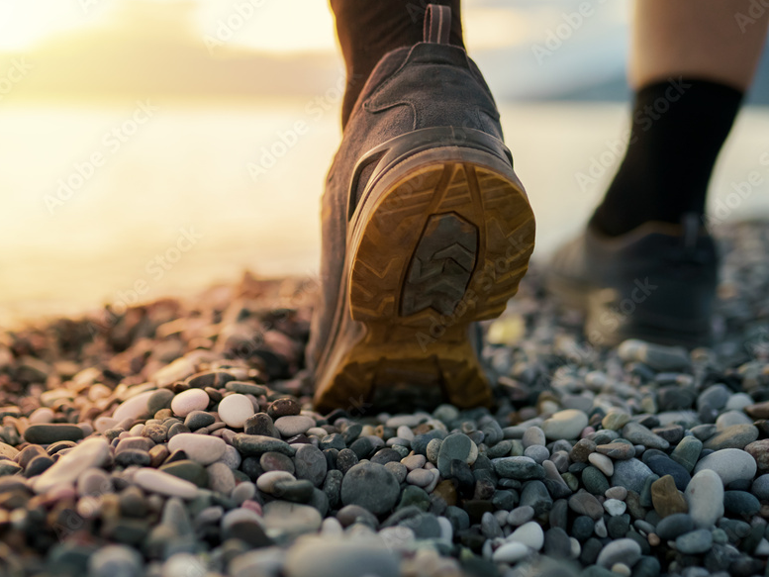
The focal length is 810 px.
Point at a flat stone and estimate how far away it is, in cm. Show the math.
Position in the image: (338, 564)
Edges: (283, 566), (399, 563)
Size in the image = √((399 - 283)² + (566 - 563)²) = 116 px
Physical size ≈ 3.7 cm
Depth = focal length × physical size / size in the image = 810 × 3.7 / 116 = 25.8 cm
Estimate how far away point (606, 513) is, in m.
0.35
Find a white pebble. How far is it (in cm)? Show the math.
Position in the image: (164, 483)
Edges: (135, 474), (198, 494)
Size in the image = √((198 - 135)² + (494 - 474)²) = 66 px
Physical size ≈ 2.5 cm
Depth = focal length × physical size / size in the image = 810 × 2.5 / 66 = 30.7 cm
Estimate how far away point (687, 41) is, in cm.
54.1
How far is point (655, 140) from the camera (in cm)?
57.6
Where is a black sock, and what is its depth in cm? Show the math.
Position in the image: (669, 152)
Edges: (618, 234), (713, 83)
Size in the image = √((713 - 618)² + (234 - 83)²) = 178 px
Physical size ≈ 12.5 cm
Depth = focal length × physical size / size in the image = 810 × 12.5 / 178 = 56.9 cm
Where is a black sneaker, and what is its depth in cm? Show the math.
Position in the image: (642, 283)
Edges: (551, 279), (716, 285)
Size in the image = √((716 - 551)² + (285 - 279)²) = 165 px
Physical size ≈ 12.2 cm
Depth = focal length × physical size / size in the image = 810 × 12.2 / 165 = 59.9 cm
